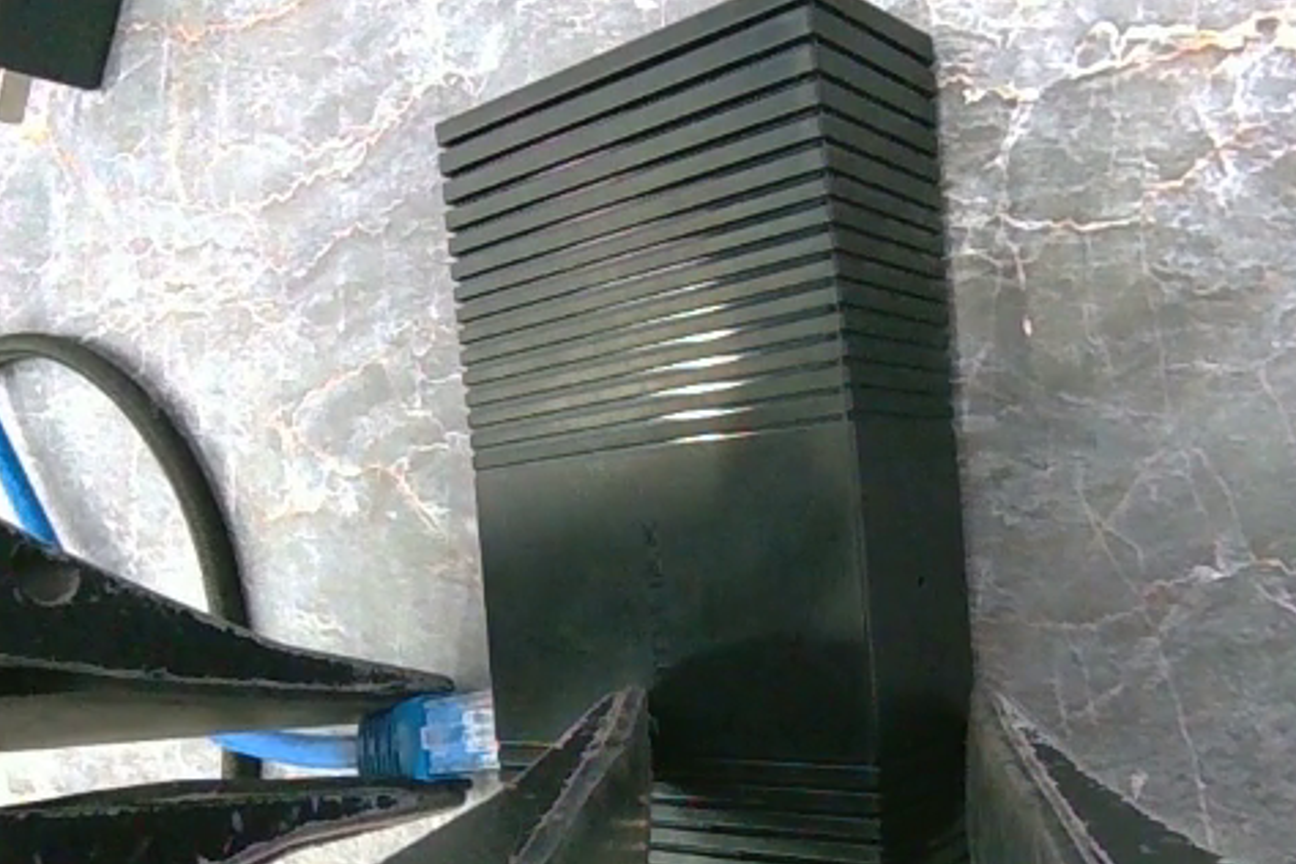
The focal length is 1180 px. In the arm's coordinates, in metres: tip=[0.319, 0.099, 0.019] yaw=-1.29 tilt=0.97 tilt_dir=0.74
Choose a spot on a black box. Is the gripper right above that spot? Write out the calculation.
Black box: pixel (693, 332)
Where the gripper would land: (813, 716)
Gap right in the image ~ -0.011 m
Gap up in the image ~ 0.048 m
Image right, in the arm's axes = (cos(yaw), sin(yaw)) = (cos(-1.29), sin(-1.29)) = (0.277, -0.961)
Image up, in the arm's axes = (-sin(yaw), cos(yaw)) = (0.961, 0.277)
Move = gap right * image right + gap up * image up = -0.011 * (0.277, -0.961) + 0.048 * (0.961, 0.277) = (0.043, 0.024) m
New position = tip + move = (0.319, 0.099) + (0.043, 0.024) = (0.362, 0.123) m
Distance to move = sqrt(0.043**2 + 0.024**2) = 0.049 m
Lined up (within 0.02 m)? 0.049 >= 0.02, so no
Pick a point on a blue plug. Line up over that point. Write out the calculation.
Blue plug: pixel (427, 734)
Where the gripper would land: (813, 716)
Gap right in the image ~ -0.078 m
Gap up in the image ~ -0.010 m
Image right, in the arm's axes = (cos(yaw), sin(yaw)) = (cos(-1.29), sin(-1.29)) = (0.277, -0.961)
Image up, in the arm's axes = (-sin(yaw), cos(yaw)) = (0.961, 0.277)
Move = gap right * image right + gap up * image up = -0.078 * (0.277, -0.961) + (-0.010) * (0.961, 0.277) = (-0.031, 0.072) m
New position = tip + move = (0.319, 0.099) + (-0.031, 0.072) = (0.288, 0.171) m
Distance to move = sqrt((-0.031)**2 + 0.072**2) = 0.078 m
Lined up already (within 0.02 m)? 0.078 >= 0.02, so no
